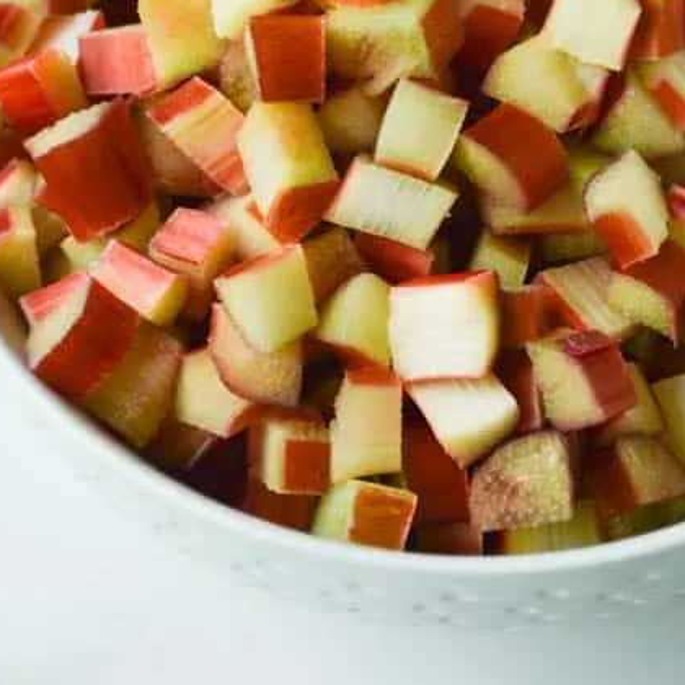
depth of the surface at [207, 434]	49.3cm
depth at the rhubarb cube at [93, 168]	50.2cm
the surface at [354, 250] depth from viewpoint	49.9cm
